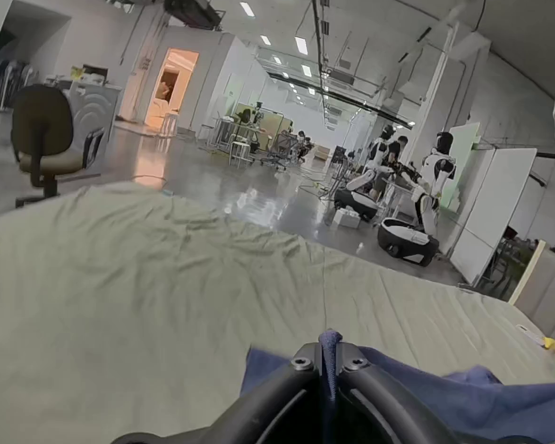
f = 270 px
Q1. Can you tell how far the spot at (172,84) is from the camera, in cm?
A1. Roughly 651.3 cm.

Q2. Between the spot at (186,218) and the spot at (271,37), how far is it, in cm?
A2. Roughly 775.7 cm.

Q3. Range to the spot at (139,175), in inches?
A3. Roughly 117.7 in.

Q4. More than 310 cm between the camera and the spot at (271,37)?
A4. Yes.

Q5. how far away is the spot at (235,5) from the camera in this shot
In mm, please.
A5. Roughly 5834 mm.

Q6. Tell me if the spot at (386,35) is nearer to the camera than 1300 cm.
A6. Yes.

